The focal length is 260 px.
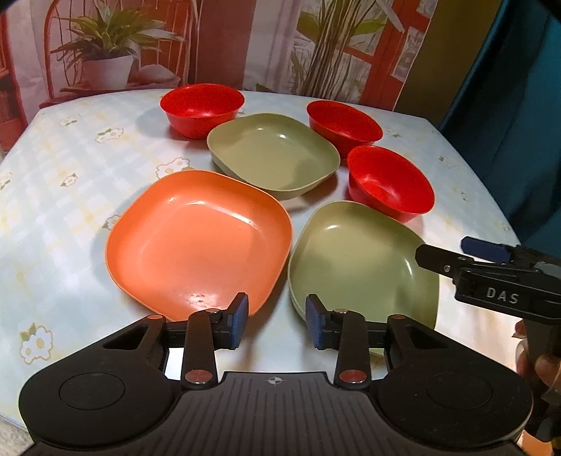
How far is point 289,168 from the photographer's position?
32.6 cm

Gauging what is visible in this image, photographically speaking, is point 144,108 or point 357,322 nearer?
point 357,322

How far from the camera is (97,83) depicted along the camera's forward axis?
1.450 feet

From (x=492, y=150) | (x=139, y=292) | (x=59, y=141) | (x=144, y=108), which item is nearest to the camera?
(x=139, y=292)

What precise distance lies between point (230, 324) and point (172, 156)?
0.905ft

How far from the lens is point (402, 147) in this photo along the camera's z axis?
1.420 ft

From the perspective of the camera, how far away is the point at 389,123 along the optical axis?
494 millimetres

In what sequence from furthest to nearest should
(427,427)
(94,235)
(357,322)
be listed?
(94,235), (357,322), (427,427)

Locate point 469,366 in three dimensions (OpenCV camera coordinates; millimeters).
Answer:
(54, 36, 52)

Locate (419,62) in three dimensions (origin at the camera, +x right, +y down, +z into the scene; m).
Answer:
(0.361, -0.439, 0.478)

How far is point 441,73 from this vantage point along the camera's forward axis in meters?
0.523

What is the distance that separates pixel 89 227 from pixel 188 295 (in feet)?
0.452

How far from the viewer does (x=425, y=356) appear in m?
0.061

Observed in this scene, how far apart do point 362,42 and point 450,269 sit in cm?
54.0

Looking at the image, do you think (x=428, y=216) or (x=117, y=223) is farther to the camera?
(x=428, y=216)

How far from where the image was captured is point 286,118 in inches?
13.82

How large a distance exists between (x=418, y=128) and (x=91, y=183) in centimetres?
65.7

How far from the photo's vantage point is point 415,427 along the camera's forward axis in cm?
3.7

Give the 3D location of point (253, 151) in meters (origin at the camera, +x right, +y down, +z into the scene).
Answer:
(-0.029, -0.112, 0.333)

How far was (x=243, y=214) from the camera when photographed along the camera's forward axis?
0.848 feet

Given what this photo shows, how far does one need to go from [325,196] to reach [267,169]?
0.255ft

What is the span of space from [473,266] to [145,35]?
2.162 feet

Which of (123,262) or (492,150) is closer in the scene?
(123,262)
